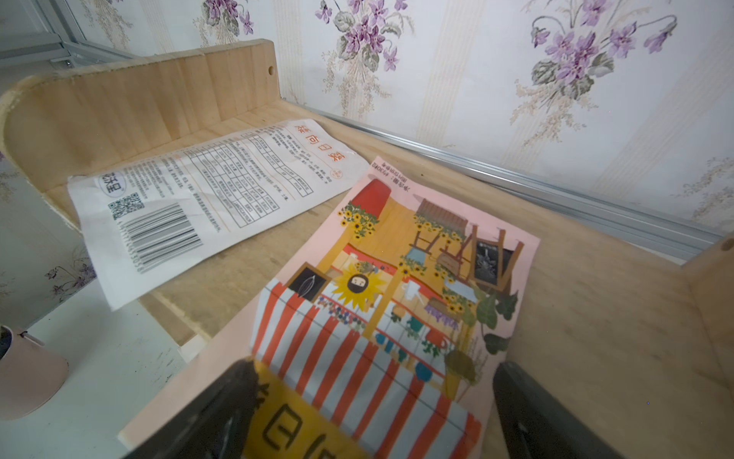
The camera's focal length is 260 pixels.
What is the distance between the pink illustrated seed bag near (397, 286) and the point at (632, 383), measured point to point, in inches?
4.7 in
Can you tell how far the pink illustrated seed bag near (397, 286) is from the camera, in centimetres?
14.2 cm
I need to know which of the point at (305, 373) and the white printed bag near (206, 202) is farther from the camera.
the white printed bag near (206, 202)
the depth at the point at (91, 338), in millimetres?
503 mm
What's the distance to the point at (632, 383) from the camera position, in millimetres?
122 mm
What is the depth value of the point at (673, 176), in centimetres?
30.3 cm
